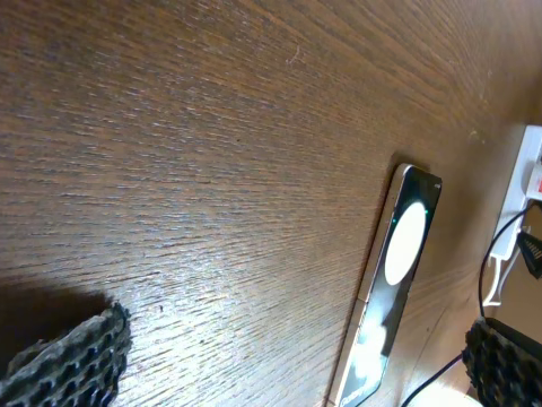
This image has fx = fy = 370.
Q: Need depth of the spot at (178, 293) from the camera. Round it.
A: 5 in
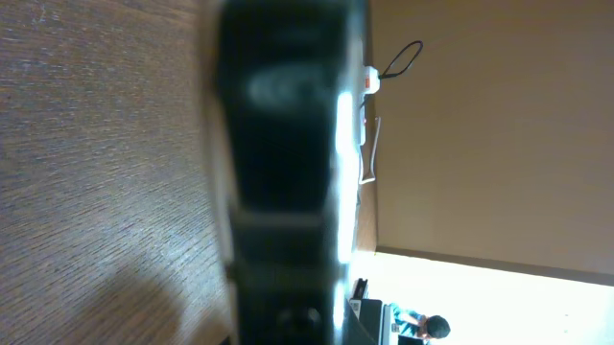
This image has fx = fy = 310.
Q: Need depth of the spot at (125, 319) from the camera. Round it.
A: 6 in
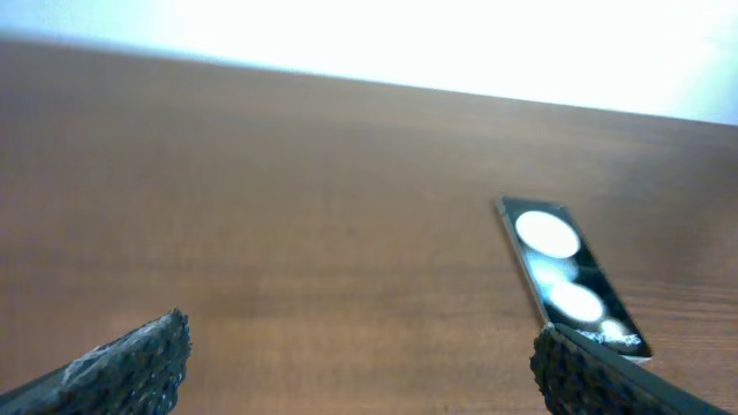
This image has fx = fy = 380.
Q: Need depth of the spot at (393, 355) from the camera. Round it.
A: 9 in
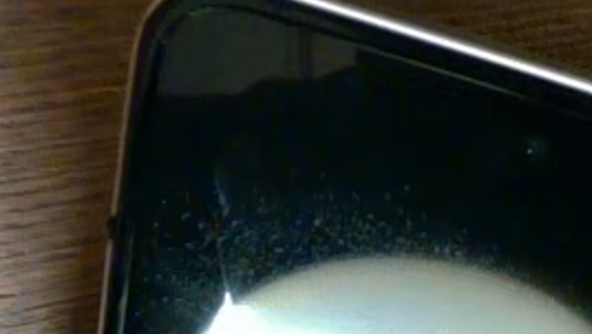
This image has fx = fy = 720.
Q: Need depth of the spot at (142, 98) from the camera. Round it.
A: 3 in
